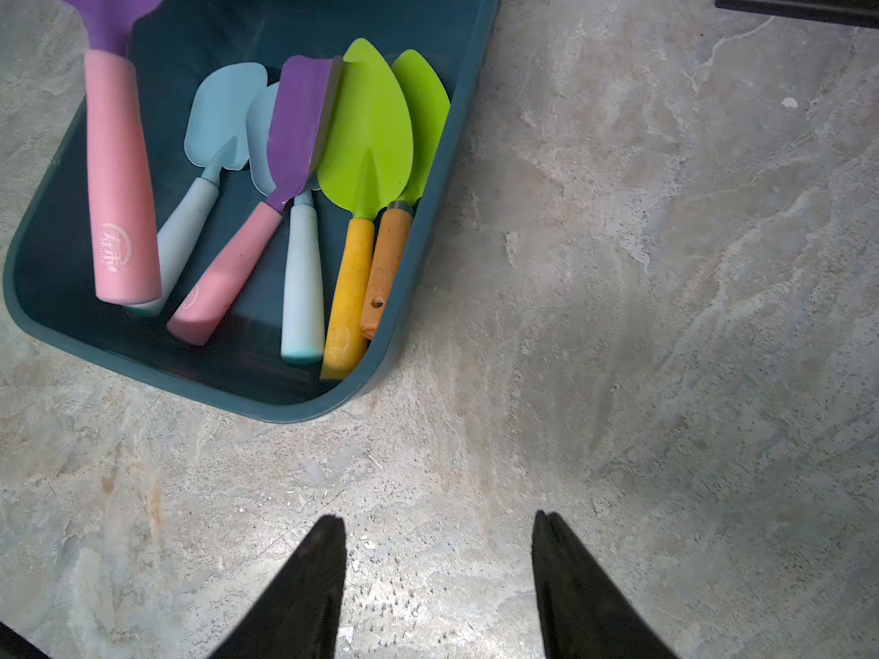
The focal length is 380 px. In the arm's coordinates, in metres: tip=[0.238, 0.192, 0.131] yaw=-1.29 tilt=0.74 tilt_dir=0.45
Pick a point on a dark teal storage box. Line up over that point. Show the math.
Dark teal storage box: pixel (257, 403)
Spot straight below the gripper: (463, 478)
Error right in the picture ~ -0.088 m
Error up in the picture ~ 0.035 m
Picture right, in the arm's axes = (cos(yaw), sin(yaw)) = (cos(-1.29), sin(-1.29)) = (0.277, -0.961)
Picture up, in the arm's axes = (-sin(yaw), cos(yaw)) = (0.961, 0.277)
Move = error right * picture right + error up * picture up = -0.088 * (0.277, -0.961) + 0.035 * (0.961, 0.277) = (0.009, 0.094) m
New position = tip + move = (0.238, 0.192) + (0.009, 0.094) = (0.247, 0.286) m
Distance to move = sqrt(0.009**2 + 0.094**2) = 0.094 m
Lined up before the move (within 0.02 m)? 0.094 >= 0.02, so no
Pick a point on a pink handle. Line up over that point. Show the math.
Pink handle: pixel (119, 180)
Spot straight below the gripper: (463, 478)
Error right in the picture ~ -0.161 m
Error up in the picture ~ 0.135 m
Picture right, in the arm's axes = (cos(yaw), sin(yaw)) = (cos(-1.29), sin(-1.29)) = (0.277, -0.961)
Picture up, in the arm's axes = (-sin(yaw), cos(yaw)) = (0.961, 0.277)
Move = error right * picture right + error up * picture up = -0.161 * (0.277, -0.961) + 0.135 * (0.961, 0.277) = (0.085, 0.192) m
New position = tip + move = (0.238, 0.192) + (0.085, 0.192) = (0.323, 0.384) m
Distance to move = sqrt(0.085**2 + 0.192**2) = 0.210 m
Lined up before the move (within 0.02 m)? 0.210 >= 0.02, so no
